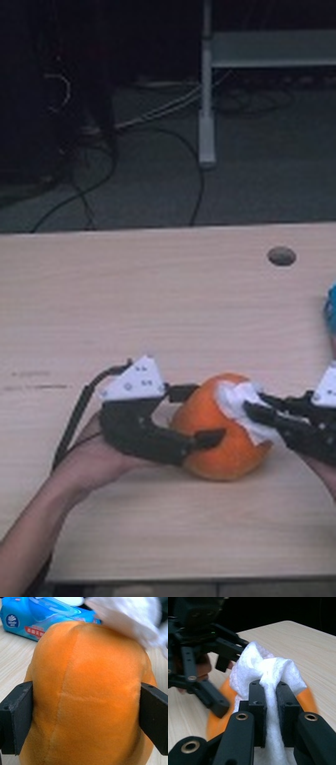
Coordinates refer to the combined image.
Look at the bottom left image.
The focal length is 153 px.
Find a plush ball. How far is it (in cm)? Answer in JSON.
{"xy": [86, 698], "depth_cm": 7.1}
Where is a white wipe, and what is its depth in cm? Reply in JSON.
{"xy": [127, 614], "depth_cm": 8.1}
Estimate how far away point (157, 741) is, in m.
0.07
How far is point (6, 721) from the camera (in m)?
0.06
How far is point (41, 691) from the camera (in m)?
0.08
